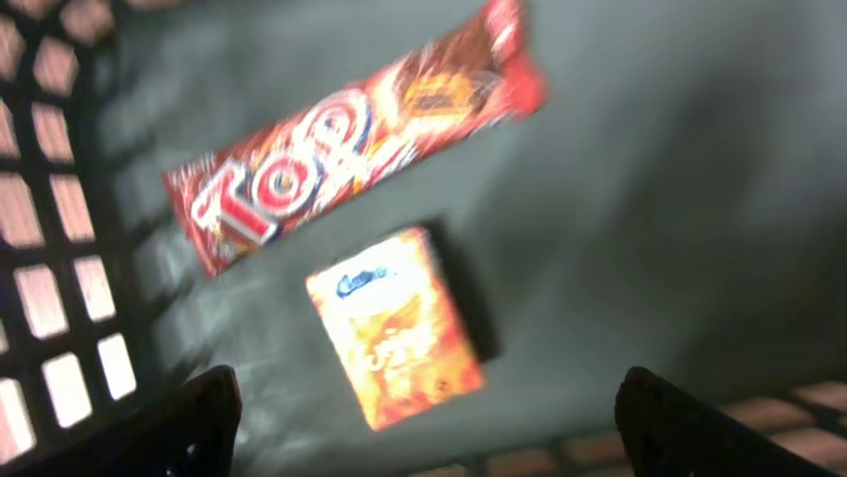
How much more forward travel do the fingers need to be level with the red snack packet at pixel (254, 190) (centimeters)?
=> 10.7 centimeters
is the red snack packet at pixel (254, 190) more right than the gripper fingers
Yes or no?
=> no
